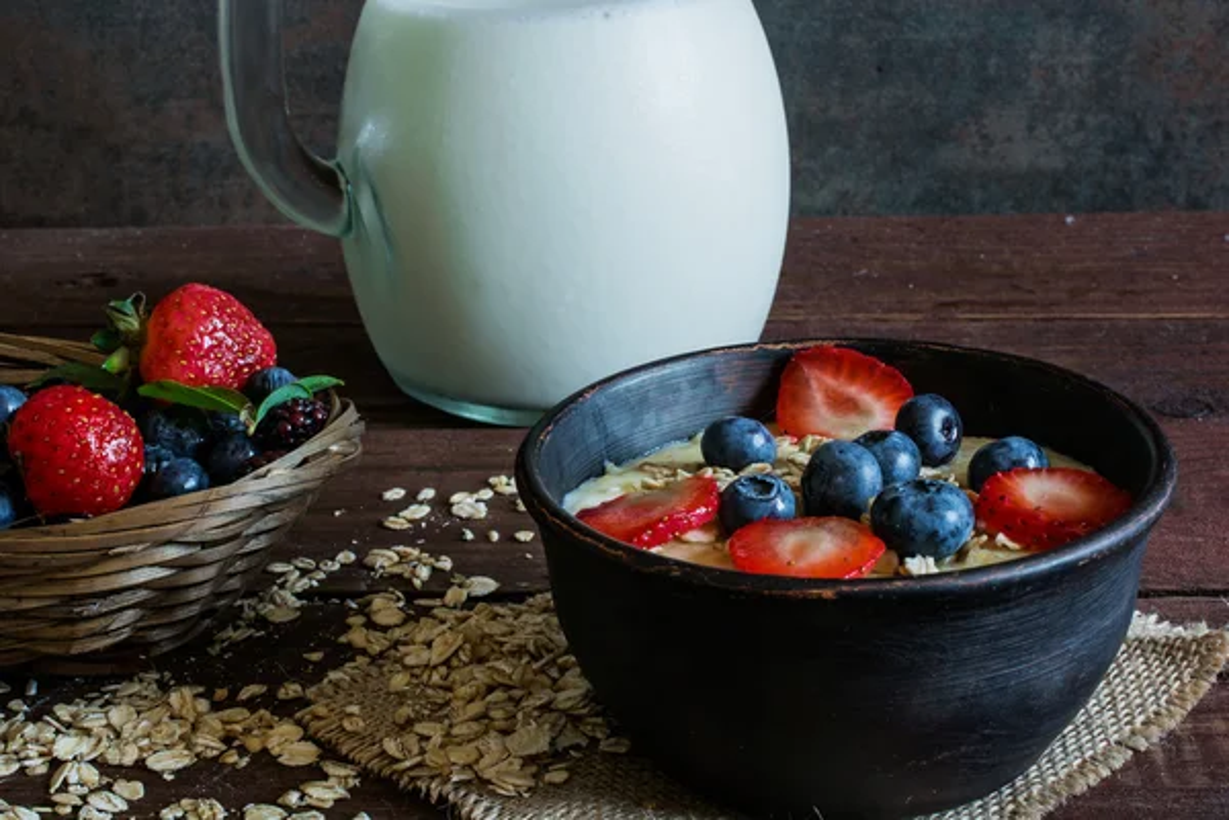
Q: What's the physical length of the red strawberry near (806, 548) in millimeters?
A: around 32mm
Q: Give the true size of the bowl rim along its longest axis. (Unit: millimeters)
A: around 127mm
Q: How far should the jaws open to grab the whole strawberry near (76, 452) in millimeters?
A: around 30mm
Q: How broad is the blueberry near (922, 517) in millimeters?
A: around 21mm
